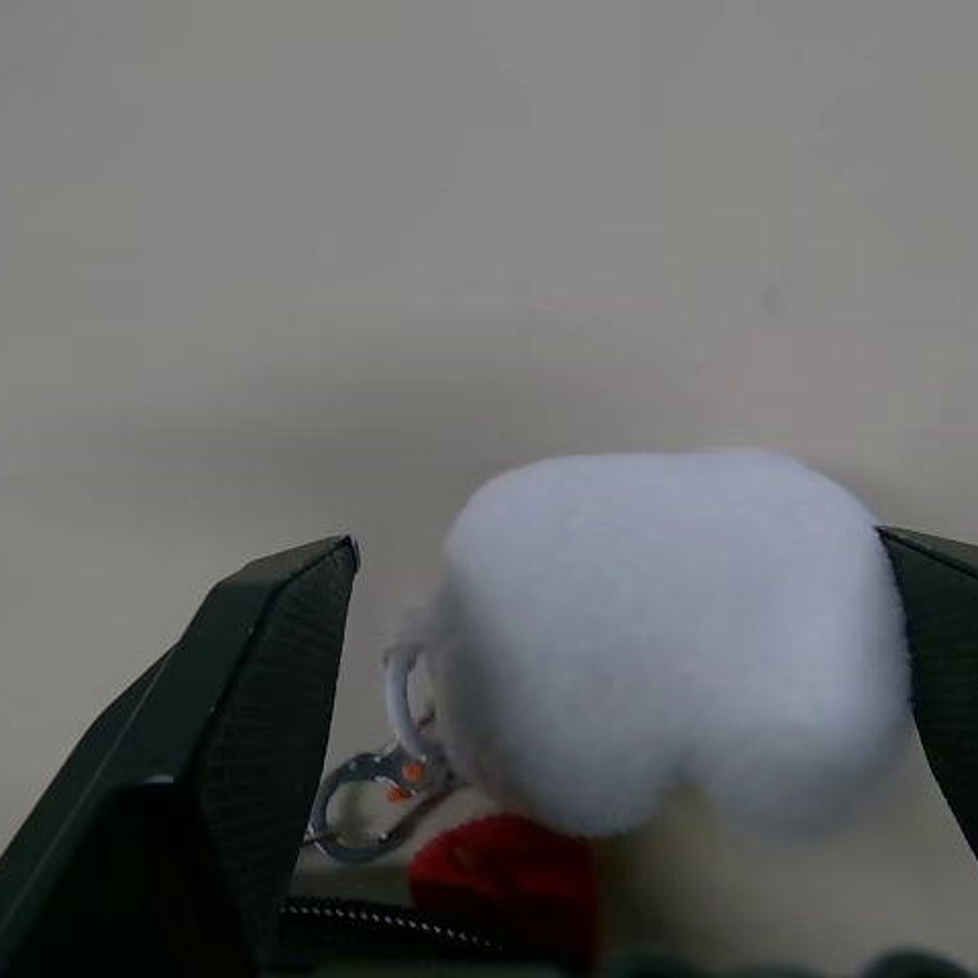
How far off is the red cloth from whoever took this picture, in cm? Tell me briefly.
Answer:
Around 8.9 centimeters.
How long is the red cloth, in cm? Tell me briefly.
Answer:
Best guess, 2.2 centimeters.
